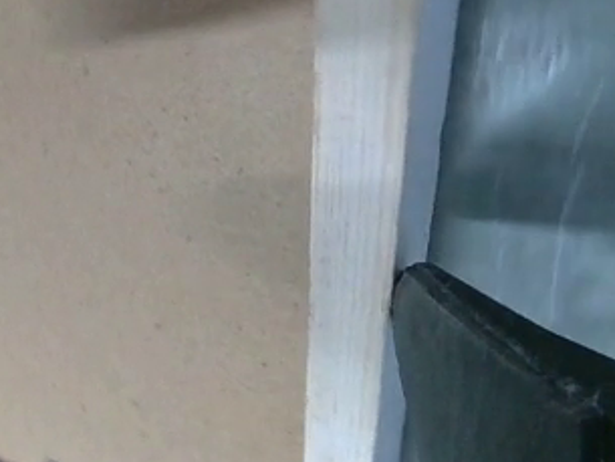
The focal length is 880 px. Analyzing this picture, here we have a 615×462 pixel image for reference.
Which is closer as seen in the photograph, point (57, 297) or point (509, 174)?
point (509, 174)

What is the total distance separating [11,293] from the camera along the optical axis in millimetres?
236

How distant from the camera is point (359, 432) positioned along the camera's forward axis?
18.9 centimetres

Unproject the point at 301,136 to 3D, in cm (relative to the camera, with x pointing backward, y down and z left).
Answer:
(-16.1, -1.7, 0.2)

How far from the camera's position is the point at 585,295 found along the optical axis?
0.543 feet

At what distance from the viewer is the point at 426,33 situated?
13.6 centimetres

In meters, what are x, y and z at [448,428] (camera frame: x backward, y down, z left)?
(-0.124, 0.026, -0.018)

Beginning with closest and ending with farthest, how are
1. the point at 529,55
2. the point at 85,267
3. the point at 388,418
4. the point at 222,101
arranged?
1. the point at 529,55
2. the point at 222,101
3. the point at 388,418
4. the point at 85,267

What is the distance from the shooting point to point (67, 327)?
23.3 centimetres

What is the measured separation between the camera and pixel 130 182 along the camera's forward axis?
18.9 centimetres

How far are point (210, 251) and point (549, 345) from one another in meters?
0.096

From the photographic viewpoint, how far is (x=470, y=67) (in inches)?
5.79

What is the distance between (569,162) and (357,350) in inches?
2.10

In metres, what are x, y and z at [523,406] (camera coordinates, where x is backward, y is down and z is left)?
(-0.099, 0.018, -0.022)

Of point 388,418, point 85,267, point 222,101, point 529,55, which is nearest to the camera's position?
point 529,55

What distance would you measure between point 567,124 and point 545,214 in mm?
19

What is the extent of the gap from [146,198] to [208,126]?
0.029 metres

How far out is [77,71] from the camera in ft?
0.579

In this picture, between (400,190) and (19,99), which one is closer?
(400,190)

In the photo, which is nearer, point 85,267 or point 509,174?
point 509,174

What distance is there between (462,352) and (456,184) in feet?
0.167

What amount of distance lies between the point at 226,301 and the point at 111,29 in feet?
0.218

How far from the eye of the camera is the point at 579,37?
0.450ft
